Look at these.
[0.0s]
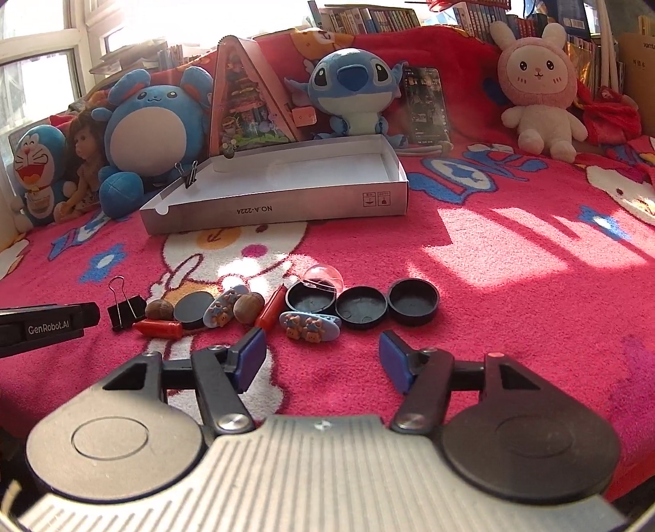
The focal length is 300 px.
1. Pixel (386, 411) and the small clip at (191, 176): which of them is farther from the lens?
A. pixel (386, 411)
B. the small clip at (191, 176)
B
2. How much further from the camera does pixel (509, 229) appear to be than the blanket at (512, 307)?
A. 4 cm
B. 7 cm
B
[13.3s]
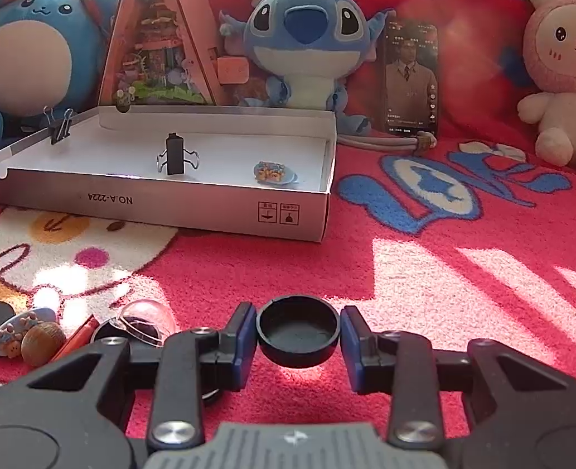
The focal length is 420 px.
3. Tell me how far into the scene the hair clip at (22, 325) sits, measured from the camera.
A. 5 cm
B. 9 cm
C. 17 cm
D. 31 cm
C
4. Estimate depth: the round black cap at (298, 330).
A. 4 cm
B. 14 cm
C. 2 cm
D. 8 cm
B
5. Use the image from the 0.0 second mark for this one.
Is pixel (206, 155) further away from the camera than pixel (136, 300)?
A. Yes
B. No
A
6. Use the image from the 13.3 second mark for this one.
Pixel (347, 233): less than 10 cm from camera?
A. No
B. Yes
A
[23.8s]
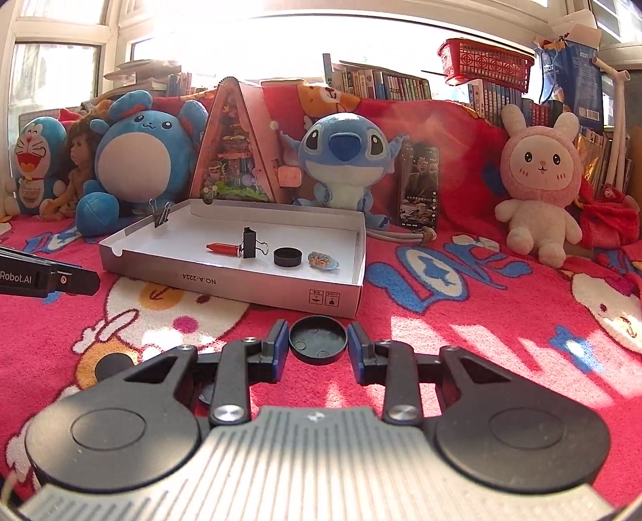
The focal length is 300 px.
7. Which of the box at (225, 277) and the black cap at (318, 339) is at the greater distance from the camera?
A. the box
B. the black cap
A
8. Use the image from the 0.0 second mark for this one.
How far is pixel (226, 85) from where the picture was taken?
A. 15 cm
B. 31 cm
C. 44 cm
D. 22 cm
C
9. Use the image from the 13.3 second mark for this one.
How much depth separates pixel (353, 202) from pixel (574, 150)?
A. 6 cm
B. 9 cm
B
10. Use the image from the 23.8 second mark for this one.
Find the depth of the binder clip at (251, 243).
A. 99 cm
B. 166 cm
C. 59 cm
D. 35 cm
D
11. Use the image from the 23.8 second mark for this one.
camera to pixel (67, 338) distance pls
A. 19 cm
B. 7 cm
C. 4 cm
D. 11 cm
A
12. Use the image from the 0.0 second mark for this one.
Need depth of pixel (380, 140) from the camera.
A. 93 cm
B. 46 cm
B
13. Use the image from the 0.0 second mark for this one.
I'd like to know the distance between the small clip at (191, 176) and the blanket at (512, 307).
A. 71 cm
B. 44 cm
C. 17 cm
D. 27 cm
B
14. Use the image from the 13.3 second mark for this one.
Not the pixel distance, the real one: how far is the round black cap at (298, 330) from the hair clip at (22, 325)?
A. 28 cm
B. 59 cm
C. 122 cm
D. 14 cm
D
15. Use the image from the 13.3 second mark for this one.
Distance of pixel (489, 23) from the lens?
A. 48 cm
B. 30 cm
A
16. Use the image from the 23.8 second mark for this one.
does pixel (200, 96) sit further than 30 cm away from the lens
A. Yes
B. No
A
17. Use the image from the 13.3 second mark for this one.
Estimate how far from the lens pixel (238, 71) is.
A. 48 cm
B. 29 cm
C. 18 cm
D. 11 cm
A
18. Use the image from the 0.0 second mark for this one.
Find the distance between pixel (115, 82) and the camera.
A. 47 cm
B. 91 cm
A
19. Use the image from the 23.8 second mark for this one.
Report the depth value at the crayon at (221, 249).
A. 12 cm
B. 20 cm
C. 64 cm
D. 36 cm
D
